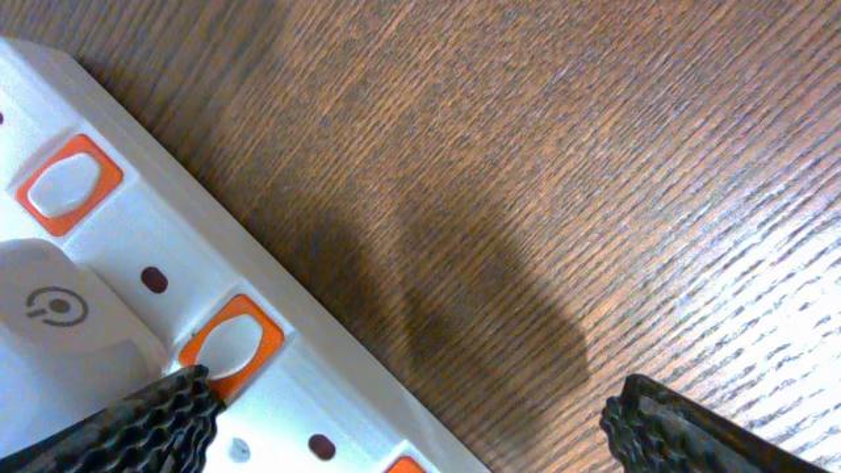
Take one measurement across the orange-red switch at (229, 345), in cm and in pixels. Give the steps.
Real size ≈ 1.6 cm
Opposite edges: (207, 323), (255, 371)
Apparent size = √((255 − 207)² + (371 − 323)²) = 68 px
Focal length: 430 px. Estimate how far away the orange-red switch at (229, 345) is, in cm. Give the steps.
Depth = focal length × real size / apparent size = 430 × 1.6 / 68 = 10.1 cm
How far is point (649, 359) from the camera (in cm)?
10.4
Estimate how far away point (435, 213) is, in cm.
10.9
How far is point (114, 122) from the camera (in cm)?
10.9
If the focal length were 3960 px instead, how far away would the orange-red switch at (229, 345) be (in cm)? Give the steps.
Depth = focal length × real size / apparent size = 3960 × 1.6 / 68 = 93.2 cm
